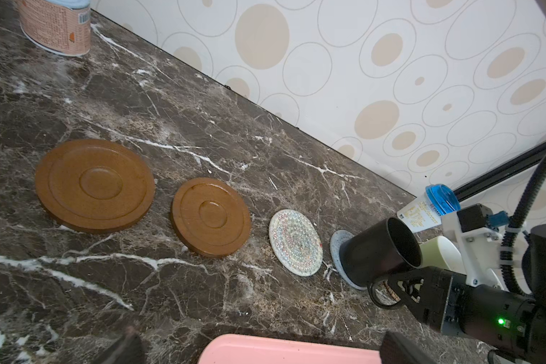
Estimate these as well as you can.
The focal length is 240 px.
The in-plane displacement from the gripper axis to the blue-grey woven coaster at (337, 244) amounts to 137 millimeters right and 160 millimeters down.
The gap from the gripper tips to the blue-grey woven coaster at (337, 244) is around 366 millimeters.
